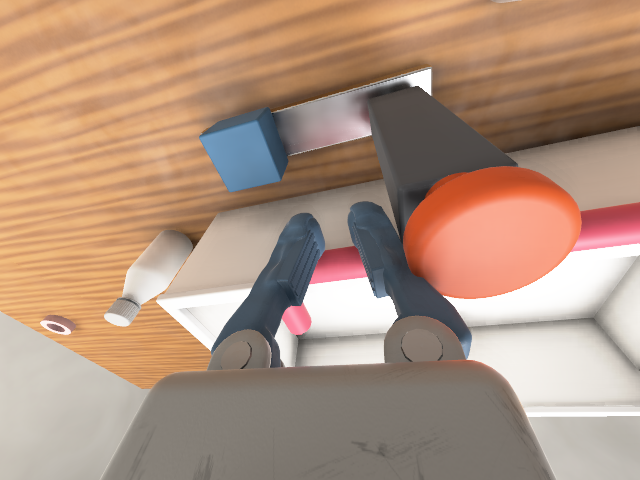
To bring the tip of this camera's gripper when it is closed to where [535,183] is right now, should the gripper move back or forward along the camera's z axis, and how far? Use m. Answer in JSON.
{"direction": "back", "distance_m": 0.065}

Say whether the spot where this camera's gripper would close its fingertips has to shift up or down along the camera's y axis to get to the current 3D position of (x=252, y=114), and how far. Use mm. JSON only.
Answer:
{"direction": "up", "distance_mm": 93}

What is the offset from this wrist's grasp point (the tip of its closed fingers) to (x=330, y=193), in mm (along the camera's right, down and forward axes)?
(3, -43, 143)

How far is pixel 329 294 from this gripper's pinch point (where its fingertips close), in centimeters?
27.2

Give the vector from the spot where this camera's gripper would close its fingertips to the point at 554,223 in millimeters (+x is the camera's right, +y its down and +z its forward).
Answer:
(50, 2, -61)

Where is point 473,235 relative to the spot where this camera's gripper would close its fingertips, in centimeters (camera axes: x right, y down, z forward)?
(3.2, 0.5, -5.7)

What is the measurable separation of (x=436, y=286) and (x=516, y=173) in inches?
1.49

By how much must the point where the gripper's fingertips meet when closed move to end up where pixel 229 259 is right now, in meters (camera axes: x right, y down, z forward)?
(-0.088, 0.024, 0.101)

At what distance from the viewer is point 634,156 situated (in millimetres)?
187

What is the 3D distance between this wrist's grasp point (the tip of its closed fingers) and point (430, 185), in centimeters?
4.7

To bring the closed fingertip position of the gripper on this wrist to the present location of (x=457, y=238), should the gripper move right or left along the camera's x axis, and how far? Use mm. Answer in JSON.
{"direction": "right", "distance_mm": 29}

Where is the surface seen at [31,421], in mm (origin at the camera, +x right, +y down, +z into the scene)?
(-1310, 824, 1141)

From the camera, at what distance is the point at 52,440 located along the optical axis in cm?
119.8

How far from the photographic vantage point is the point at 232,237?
0.821 feet

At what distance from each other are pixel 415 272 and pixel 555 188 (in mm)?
39

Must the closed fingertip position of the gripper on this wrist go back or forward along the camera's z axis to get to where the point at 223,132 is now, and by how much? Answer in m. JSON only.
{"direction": "forward", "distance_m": 0.064}

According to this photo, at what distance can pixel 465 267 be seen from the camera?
7.4 centimetres

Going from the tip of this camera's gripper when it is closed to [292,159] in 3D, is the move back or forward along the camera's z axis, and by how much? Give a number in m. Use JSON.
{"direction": "forward", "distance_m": 0.131}

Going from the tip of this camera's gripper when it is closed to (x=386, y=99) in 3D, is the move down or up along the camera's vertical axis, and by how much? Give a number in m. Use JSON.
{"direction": "up", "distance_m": 0.097}

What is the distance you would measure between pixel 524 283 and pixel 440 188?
41mm
